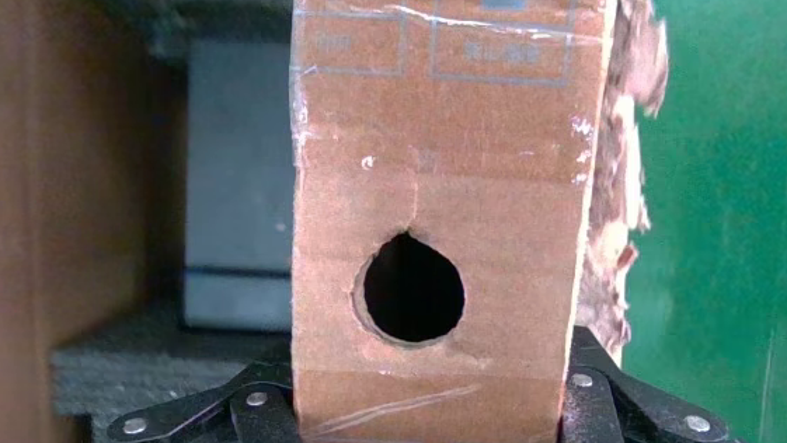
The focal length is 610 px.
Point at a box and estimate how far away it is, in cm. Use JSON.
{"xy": [449, 44], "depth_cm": 9.4}
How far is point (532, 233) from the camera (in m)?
0.10
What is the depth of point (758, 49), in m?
0.42
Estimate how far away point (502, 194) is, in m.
0.10
